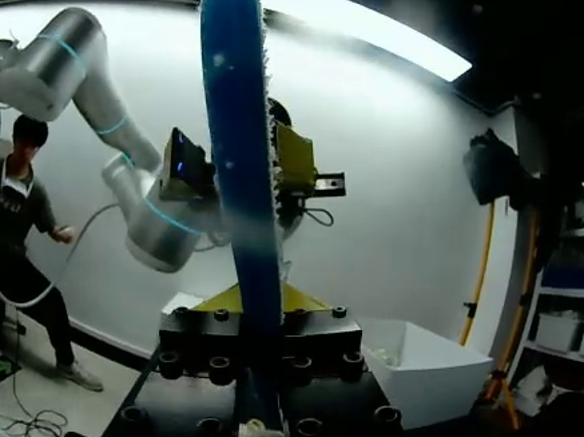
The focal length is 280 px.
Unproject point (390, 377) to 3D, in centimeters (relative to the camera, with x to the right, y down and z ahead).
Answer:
(16.1, 25.7, 38.1)

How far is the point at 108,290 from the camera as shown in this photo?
1.384 m

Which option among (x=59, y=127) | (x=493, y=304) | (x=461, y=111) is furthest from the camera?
(x=461, y=111)

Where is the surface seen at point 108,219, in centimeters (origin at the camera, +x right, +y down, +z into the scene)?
(-104.7, 3.7, 138.9)

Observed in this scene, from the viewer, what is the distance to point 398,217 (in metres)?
1.759

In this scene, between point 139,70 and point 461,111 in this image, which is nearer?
point 139,70

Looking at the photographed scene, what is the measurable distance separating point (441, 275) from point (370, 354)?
5.442ft

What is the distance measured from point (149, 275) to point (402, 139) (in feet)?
6.057

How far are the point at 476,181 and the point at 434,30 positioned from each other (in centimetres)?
140.5

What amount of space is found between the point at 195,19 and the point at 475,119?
2.424 meters

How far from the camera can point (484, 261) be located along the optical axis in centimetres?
129.9

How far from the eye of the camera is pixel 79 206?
4.396 feet

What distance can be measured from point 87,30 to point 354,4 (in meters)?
1.644

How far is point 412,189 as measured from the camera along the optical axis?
1.798m

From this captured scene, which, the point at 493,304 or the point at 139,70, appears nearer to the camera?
the point at 139,70

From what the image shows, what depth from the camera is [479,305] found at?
1833 mm

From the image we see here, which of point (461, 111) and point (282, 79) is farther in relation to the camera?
point (461, 111)

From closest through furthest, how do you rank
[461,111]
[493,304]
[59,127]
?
[59,127]
[493,304]
[461,111]

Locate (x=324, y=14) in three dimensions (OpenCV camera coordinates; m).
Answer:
(0.243, -1.306, 1.477)

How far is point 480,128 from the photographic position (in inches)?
80.22

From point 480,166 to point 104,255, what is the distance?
2184 millimetres

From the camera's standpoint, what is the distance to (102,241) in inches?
54.22

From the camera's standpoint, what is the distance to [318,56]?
1.713 meters
